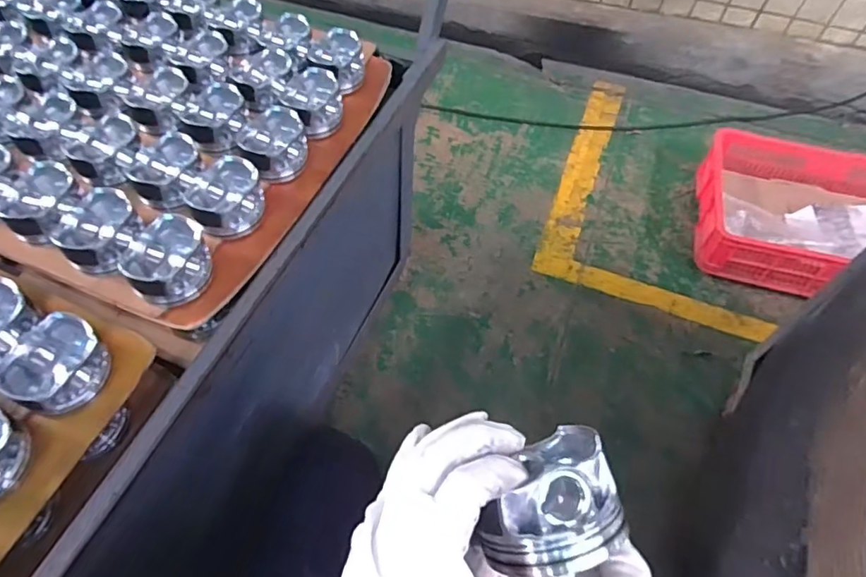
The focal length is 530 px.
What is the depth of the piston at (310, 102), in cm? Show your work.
Edges: (294, 74), (338, 126)
Actual size ≈ 9.0 cm
Apparent size = √((338 - 294)² + (126 - 74)²) = 68 px
Depth = focal length × actual size / apparent size = 530 × 9.0 / 68 = 70.1 cm
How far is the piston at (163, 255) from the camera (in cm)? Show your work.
Edges: (117, 261), (212, 261)
Actual size ≈ 9.9 cm
Apparent size = 212 - 117 = 95 px
Depth = focal length × actual size / apparent size = 530 × 9.9 / 95 = 55.2 cm
